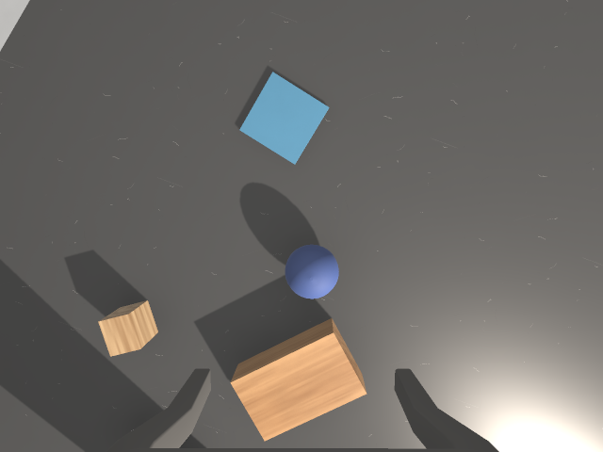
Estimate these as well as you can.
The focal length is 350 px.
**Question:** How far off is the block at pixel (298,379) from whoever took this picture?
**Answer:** 0.285 m

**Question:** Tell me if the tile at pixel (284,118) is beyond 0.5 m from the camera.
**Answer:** no

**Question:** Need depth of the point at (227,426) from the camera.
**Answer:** 0.326 m

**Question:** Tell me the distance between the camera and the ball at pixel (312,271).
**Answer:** 0.260 m

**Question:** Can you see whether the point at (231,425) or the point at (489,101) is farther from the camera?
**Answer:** the point at (231,425)

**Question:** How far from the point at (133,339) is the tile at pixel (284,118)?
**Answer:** 0.215 m

